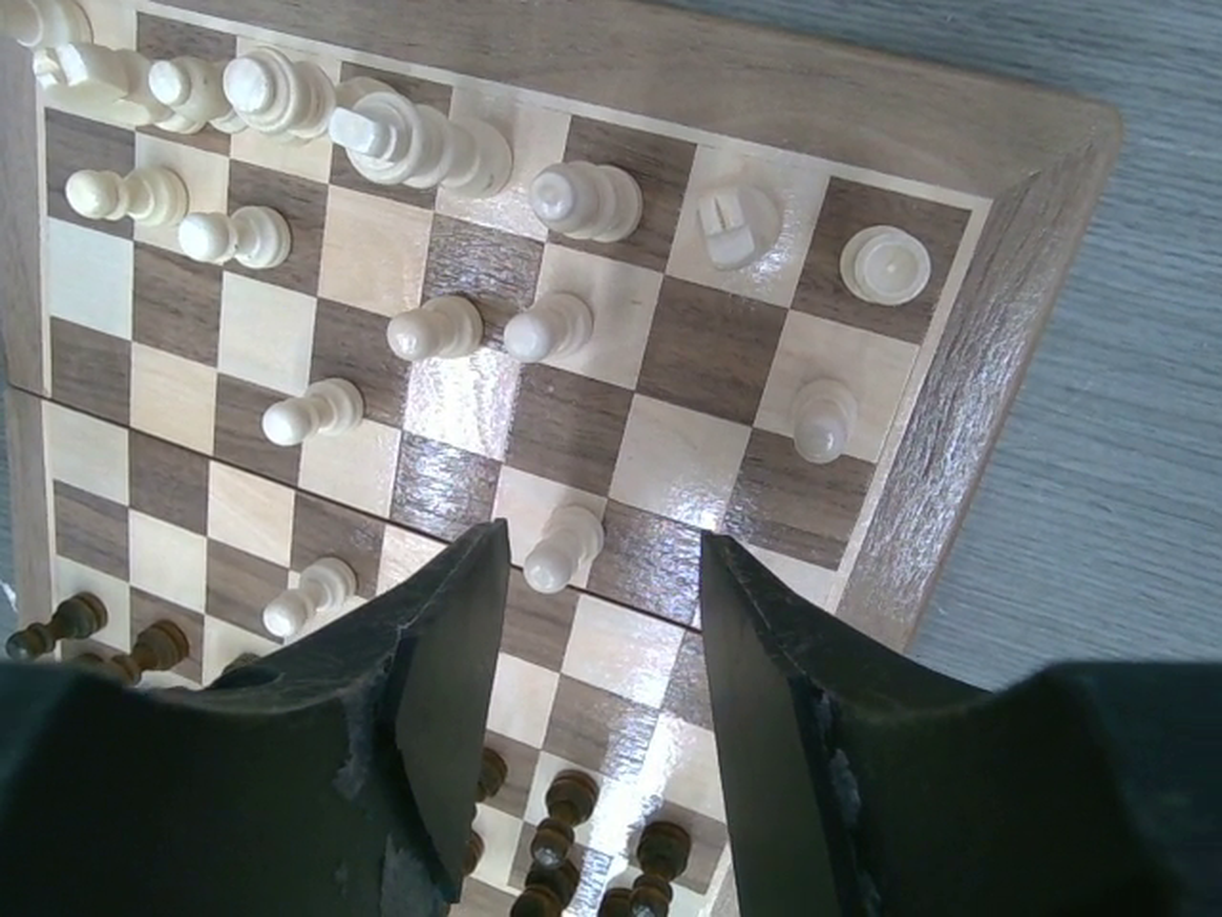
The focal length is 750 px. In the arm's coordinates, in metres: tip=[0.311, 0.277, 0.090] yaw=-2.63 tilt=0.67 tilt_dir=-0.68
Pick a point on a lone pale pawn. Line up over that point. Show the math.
Lone pale pawn: pixel (564, 545)
Spot straight below the gripper: (654, 483)
Gap right in the picture ≈ -0.019 m
Gap up in the picture ≈ -0.013 m
Picture right, in the arm's axes = (cos(yaw), sin(yaw)) = (cos(-2.63), sin(-2.63)) = (-0.872, -0.490)
Picture up, in the arm's axes = (-sin(yaw), cos(yaw)) = (0.490, -0.872)
Move = gap right × picture right + gap up × picture up = -0.019 × (-0.872, -0.490) + (-0.013) × (0.490, -0.872) = (0.010, 0.021) m
Goal = tip + move = (0.311, 0.277) + (0.010, 0.021) = (0.321, 0.298) m
Length of the move = √(0.010² + 0.021²) = 0.023 m
Lined up already (within 0.02 m)? 0.023 ≥ 0.02, so no
